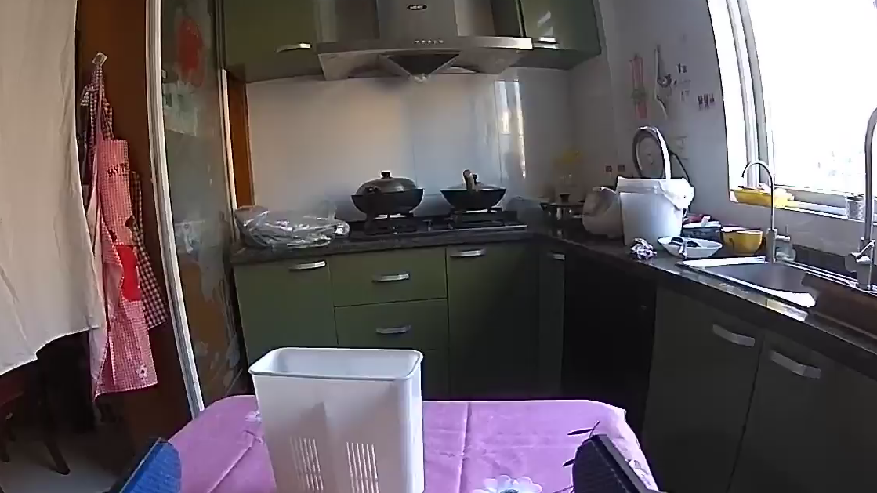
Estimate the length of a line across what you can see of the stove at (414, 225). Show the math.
True size ≈ 78.1 cm
Edges: (350, 230), (519, 218)
Size in the image = sqrt((519 - 350)^2 + (230 - 218)^2) = 169 px
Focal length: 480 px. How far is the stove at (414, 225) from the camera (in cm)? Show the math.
Depth = focal length * true size / size in the image = 480 * 78.1 / 169 = 221.8 cm
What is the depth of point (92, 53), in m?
1.220
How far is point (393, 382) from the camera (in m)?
0.367
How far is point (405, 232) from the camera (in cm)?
201.5
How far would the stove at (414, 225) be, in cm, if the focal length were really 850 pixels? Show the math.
Depth = focal length * true size / size in the image = 850 * 78.1 / 169 = 392.8 cm
